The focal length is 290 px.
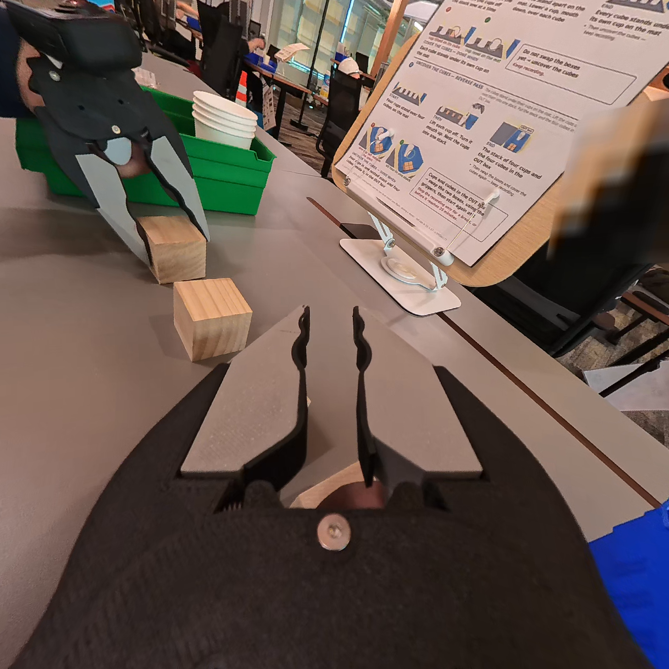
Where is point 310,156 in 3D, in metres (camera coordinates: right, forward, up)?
(-0.356, 4.255, 2.662)

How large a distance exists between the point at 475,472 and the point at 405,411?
0.02 m

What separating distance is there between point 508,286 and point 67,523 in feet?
5.20

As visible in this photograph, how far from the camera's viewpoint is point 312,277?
1.408 feet

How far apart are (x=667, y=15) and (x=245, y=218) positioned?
0.52 metres

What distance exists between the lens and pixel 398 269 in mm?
528

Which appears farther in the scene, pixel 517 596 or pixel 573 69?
pixel 573 69

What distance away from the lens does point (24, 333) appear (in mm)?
220

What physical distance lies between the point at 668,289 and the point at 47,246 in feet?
9.18

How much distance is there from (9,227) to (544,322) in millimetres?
1636

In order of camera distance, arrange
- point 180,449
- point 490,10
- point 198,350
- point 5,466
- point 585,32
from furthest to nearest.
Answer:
point 490,10, point 585,32, point 198,350, point 5,466, point 180,449

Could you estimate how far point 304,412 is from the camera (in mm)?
77

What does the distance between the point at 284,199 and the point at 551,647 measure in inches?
26.51

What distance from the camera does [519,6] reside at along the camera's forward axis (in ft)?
1.11

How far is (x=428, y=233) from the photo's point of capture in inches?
14.79

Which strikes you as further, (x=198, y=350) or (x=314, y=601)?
(x=198, y=350)

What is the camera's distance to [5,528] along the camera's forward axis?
0.15m

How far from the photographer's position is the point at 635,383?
5.804 ft

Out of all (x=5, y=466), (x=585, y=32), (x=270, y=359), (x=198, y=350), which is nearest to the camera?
(x=270, y=359)

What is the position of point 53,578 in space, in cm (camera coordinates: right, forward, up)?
(-13.9, 14.1, -12.0)

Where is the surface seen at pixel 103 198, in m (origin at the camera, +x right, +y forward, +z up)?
(-0.206, 0.255, 0.122)

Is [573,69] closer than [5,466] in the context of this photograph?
No

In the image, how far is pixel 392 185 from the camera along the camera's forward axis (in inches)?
16.25
